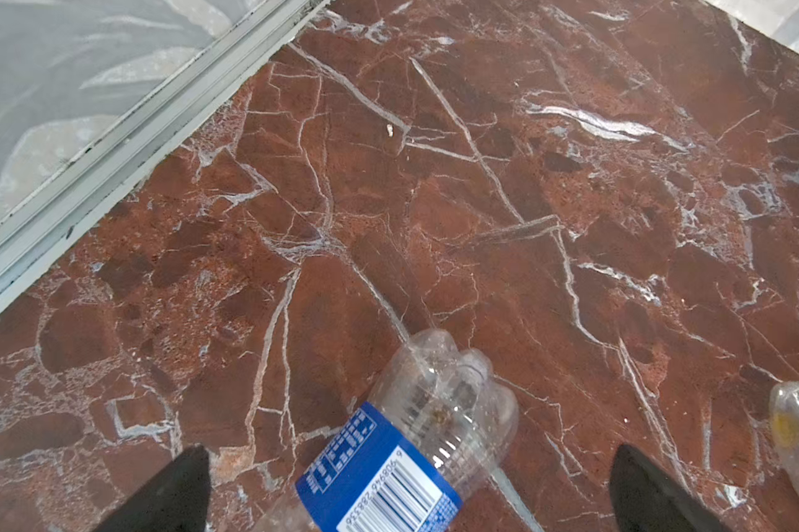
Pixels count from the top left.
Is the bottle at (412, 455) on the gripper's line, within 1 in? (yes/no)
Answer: No.
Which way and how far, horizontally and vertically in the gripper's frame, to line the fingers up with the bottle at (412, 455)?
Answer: Right by 0.003 m, then down by 0.053 m.
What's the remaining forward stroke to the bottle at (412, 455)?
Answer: About 0.045 m.
